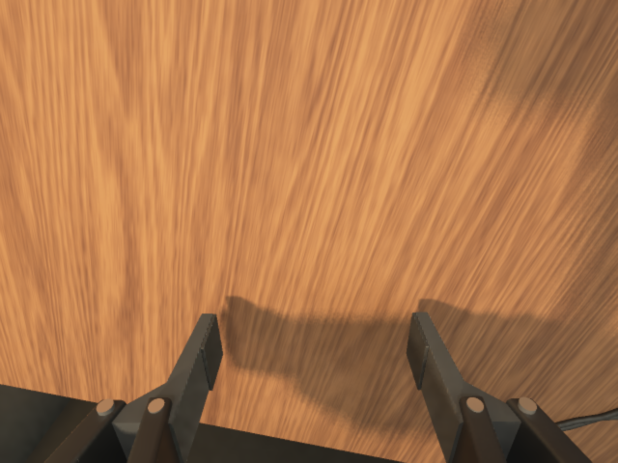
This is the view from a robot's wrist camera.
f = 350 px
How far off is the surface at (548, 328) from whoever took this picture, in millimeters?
~158 mm
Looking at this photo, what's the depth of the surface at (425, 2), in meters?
~0.102 m
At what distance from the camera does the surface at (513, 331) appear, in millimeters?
~160 mm
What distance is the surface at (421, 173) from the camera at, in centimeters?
~12.7 cm
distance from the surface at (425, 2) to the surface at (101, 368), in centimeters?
~22.0 cm
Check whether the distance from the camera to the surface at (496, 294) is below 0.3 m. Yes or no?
yes
